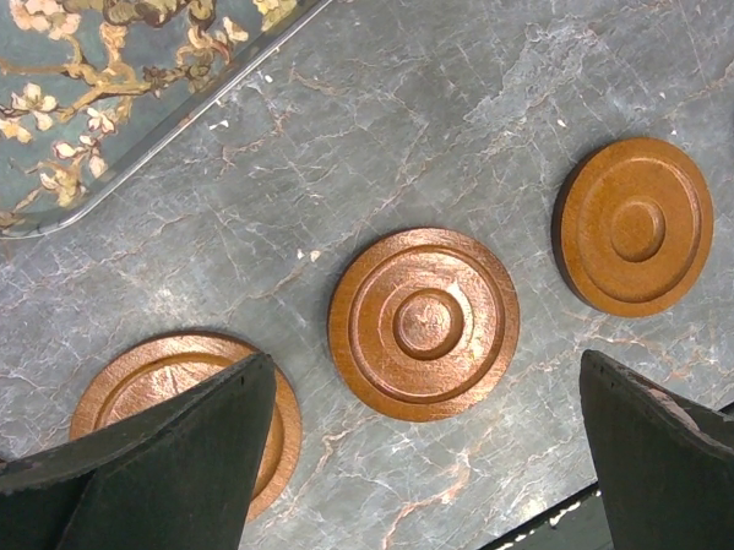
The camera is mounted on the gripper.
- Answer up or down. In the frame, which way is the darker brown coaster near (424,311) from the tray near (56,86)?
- Down.
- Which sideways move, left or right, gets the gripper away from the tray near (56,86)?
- Right.
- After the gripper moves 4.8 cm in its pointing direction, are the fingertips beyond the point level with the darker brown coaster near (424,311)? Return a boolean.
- False
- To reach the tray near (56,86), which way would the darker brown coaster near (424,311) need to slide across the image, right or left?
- Left.
